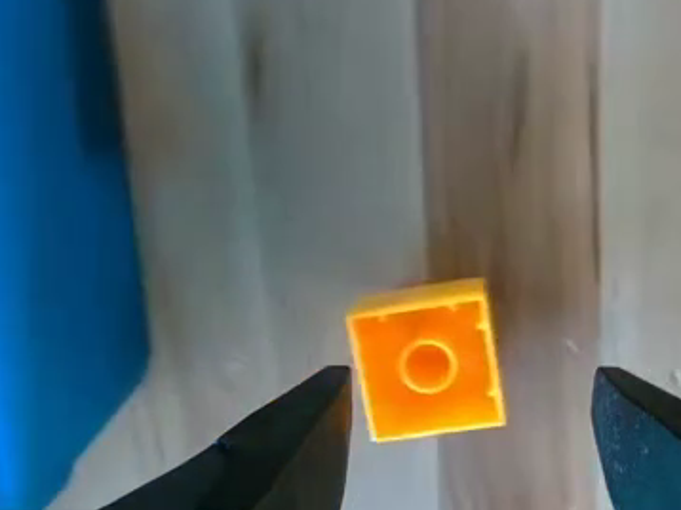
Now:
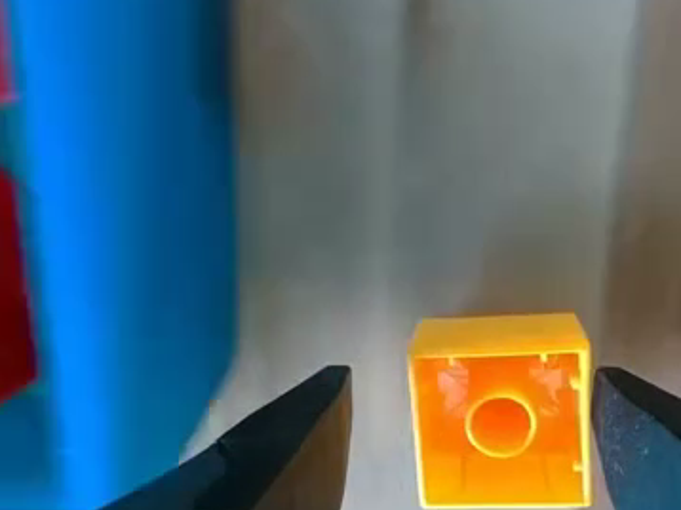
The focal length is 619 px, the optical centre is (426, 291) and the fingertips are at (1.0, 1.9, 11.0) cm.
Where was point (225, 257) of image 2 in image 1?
[128, 277]
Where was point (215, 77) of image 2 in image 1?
[105, 136]
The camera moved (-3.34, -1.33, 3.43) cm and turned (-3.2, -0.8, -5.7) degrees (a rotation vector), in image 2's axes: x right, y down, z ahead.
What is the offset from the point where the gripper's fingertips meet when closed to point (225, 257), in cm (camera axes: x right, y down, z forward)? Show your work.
Same point in image 1: (128, 277)
Lens distortion: small
Without the rotation = (128, 277) rotated by (3.2, 0.8, 5.7) degrees = (142, 214)
Parallax in x = 142 - 225 = -83 px
Pixels from centre = 142 - 426 = -284 px
Depth = (focal length * move right - pixels from centre * move ahead) / parallax = (619 * (-3.34) - (-284) * 3.43) / (-83) = (-2067.46 - (-974.12)) / (-83) = -1093.34 / (-83) = 13.2 cm
Right of the camera = (x - centre x) * depth / focal length = (225 - 426) * 13.2 / 619 = -4.3 cm
Down from the camera = (y - centre y) * depth / focal length = (257 - 291) * 13.2 / 619 = -0.7 cm
Offset = (right, down, depth) - fingertips = (-4.3, -0.7, 13.2) - (1.0, 1.9, 11.0) = (-5.3, -2.6, 2.2) cm
Is that point where the fingertips would close? no
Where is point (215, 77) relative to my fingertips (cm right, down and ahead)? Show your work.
Same point in image 1: (105, 136)
Lens distortion: small
Without the rotation = (105, 136) rotated by (3.2, 0.8, 5.7) degrees = (129, 69)
Parallax in x = 129 - 215 = -86 px
Pixels from centre = 129 - 426 = -297 px
Depth = (focal length * move right - pixels from centre * move ahead) / parallax = (619 * (-3.34) - (-297) * 3.43) / (-86) = (-2067.46 - (-1018.71)) / (-86) = -1048.75 / (-86) = 12.2 cm
Right of the camera = (x - centre x) * depth / focal length = (215 - 426) * 12.2 / 619 = -4.2 cm
Down from the camera = (y - centre y) * depth / focal length = (77 - 291) * 12.2 / 619 = -4.2 cm
Offset = (right, down, depth) - fingertips = (-4.2, -4.2, 12.2) - (1.0, 1.9, 11.0) = (-5.2, -6.1, 1.2) cm
Is that point where the fingertips would close? no
